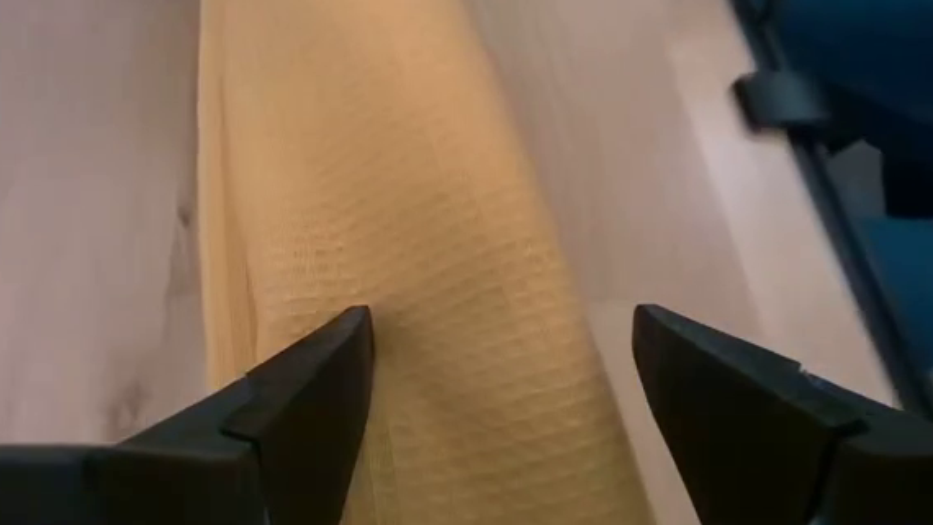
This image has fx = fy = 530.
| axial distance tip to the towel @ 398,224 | 0.025 m |
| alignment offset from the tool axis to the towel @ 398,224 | left by 0.023 m / up by 0.017 m |
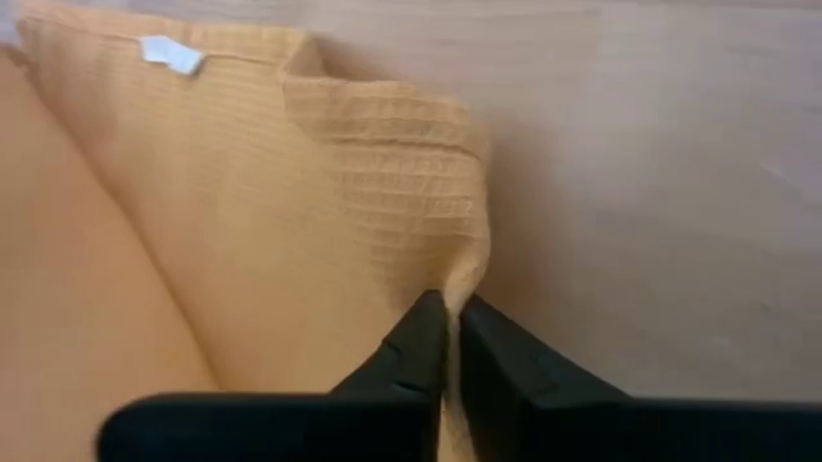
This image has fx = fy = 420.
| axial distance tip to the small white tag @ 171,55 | 0.096 m |
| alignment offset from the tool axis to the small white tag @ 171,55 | left by 0.114 m / up by 0.065 m |
